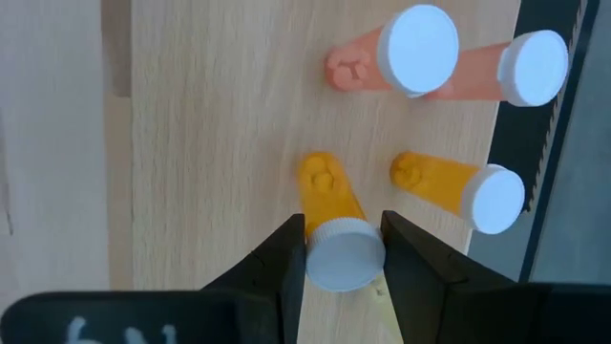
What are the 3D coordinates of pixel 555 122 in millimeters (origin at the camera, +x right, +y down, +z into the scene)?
(1111, -230, 1394)

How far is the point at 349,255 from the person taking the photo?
0.10 metres

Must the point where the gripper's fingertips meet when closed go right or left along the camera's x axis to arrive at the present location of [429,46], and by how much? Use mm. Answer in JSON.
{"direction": "right", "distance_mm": 26}

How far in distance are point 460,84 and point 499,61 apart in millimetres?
23

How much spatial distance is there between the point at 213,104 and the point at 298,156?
47 millimetres

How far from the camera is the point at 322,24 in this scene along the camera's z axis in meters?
0.15

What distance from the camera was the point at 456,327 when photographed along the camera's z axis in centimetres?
5.8

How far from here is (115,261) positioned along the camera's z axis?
0.18 m

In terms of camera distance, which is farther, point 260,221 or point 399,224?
point 260,221

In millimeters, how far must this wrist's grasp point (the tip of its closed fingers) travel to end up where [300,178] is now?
47

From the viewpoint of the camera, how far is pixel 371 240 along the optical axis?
0.316ft

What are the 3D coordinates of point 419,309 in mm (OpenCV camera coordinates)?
(26, 32, 73)

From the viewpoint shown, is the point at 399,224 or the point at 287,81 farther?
the point at 287,81

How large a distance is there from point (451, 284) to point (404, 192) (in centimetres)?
12.4

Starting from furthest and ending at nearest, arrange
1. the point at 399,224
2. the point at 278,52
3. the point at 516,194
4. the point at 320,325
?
1. the point at 320,325
2. the point at 278,52
3. the point at 516,194
4. the point at 399,224

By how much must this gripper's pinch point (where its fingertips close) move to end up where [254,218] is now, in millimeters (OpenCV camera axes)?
(-39, 4, 47)

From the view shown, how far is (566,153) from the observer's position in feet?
4.82

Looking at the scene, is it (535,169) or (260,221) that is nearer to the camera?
(260,221)

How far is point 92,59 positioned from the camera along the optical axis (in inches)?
6.29

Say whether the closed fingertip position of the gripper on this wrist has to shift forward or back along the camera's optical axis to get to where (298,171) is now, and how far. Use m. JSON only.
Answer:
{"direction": "forward", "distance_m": 0.046}

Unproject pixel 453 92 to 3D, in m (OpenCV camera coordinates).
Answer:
(0.067, -0.038, 0.145)

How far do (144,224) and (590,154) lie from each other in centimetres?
202.0

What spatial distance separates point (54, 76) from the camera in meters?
0.16

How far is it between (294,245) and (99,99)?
148mm

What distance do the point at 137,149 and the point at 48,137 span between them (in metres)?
0.07

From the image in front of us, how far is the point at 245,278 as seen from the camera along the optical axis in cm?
6.3

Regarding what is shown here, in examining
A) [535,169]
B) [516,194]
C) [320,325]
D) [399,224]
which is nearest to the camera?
[399,224]
